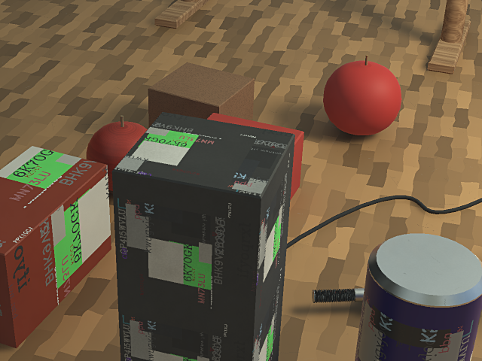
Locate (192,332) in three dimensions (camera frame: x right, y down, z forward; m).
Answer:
(-0.024, 0.075, 0.436)

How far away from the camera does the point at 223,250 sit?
0.406 meters

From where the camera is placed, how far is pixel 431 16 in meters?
1.180

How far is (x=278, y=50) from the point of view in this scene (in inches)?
41.74

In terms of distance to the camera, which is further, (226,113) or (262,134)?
(226,113)

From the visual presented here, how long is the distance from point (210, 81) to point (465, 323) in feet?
1.422

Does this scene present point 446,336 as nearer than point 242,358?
No

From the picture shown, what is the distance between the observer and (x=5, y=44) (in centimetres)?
104.6

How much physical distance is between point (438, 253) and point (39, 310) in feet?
0.921

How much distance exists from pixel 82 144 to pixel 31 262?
10.72 inches

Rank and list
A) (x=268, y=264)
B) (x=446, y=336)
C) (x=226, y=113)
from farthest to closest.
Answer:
(x=226, y=113)
(x=446, y=336)
(x=268, y=264)

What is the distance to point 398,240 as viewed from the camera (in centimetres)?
50.7

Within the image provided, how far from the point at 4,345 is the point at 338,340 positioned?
22.8 cm

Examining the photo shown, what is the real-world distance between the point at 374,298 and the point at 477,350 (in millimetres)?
164

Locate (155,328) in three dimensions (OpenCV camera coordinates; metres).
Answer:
(-0.043, 0.074, 0.442)

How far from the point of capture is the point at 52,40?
3.482 feet

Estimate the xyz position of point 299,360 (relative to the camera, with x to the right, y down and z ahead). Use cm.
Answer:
(3.9, 12.2, 59.6)

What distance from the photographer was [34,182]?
631mm

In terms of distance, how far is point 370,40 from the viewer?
110.0 centimetres

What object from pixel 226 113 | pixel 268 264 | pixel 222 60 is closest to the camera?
pixel 268 264

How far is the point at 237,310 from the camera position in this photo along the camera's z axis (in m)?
0.421

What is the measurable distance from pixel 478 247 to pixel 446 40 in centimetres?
41.9

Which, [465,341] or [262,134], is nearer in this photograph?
[262,134]
